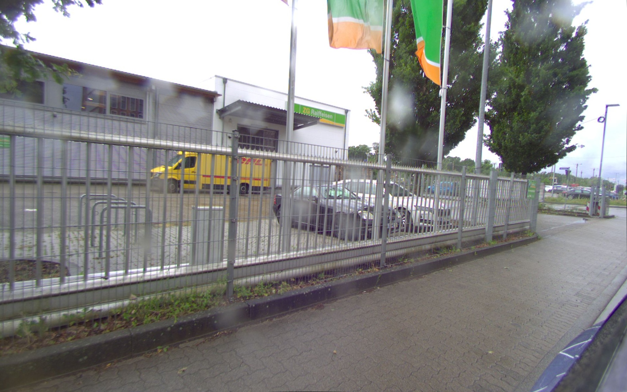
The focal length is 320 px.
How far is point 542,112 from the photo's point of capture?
1871cm

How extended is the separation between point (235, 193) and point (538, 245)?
26.6ft

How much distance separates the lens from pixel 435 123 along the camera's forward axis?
10799 mm

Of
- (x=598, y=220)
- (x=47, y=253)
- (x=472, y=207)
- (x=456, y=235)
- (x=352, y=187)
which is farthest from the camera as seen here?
(x=598, y=220)

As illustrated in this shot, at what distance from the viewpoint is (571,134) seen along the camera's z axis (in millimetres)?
19264

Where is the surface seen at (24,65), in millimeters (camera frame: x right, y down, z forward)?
(-2259, -967, 2576)

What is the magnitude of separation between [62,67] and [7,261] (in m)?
2.79

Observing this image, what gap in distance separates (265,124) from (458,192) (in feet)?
74.1

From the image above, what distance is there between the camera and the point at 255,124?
87.1ft

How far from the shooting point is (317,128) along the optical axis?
30972 mm

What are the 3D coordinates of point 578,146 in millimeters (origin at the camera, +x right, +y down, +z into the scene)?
(15962, -2599, 19223)

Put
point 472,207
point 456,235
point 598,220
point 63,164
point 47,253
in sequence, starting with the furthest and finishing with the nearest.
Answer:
point 598,220
point 472,207
point 456,235
point 47,253
point 63,164

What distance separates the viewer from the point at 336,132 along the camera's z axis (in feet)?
107

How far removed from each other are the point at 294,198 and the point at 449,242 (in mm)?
4055

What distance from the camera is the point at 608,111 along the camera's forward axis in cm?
1888

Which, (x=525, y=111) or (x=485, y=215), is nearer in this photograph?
(x=485, y=215)

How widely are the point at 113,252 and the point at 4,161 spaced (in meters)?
3.68

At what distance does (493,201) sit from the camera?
747 cm

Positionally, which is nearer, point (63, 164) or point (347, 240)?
point (63, 164)

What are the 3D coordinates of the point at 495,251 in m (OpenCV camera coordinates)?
(3.93, 1.20, 6.85)

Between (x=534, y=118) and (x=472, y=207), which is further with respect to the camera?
(x=534, y=118)

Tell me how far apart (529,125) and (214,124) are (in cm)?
2140

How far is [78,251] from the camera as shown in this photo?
213 inches
